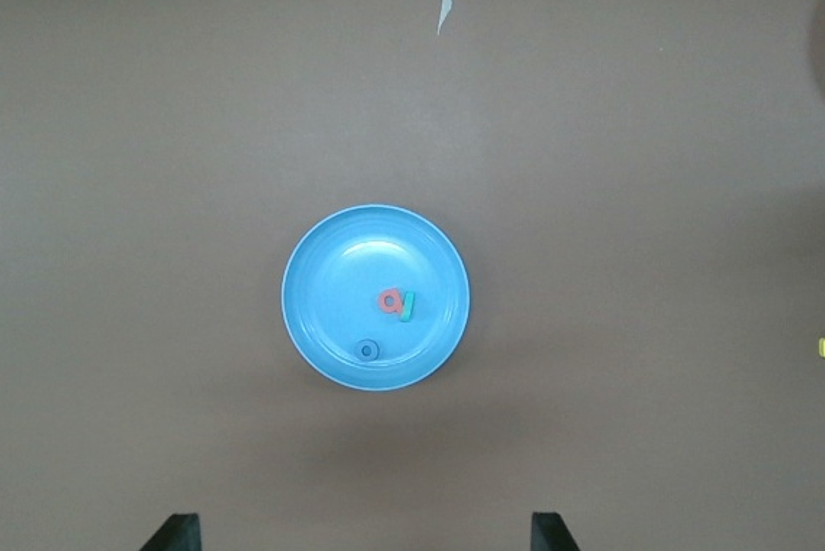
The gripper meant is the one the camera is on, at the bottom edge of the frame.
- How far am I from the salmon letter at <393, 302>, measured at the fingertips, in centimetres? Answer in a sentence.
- The salmon letter at <393, 302> lies roughly 44.9 centimetres from the fingertips.
